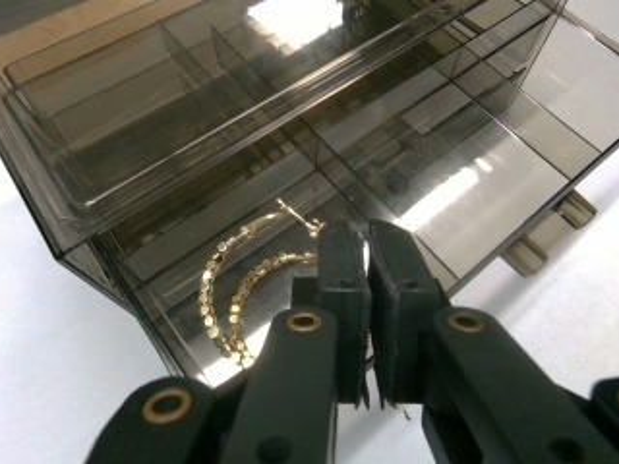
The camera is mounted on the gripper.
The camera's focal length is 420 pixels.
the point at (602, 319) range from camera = 19.9 centimeters
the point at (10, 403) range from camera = 18.6 centimeters
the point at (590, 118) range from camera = 25.5 centimeters
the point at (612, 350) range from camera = 19.3 centimeters
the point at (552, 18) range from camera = 20.7 centimeters
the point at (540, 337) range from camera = 19.6 centimeters
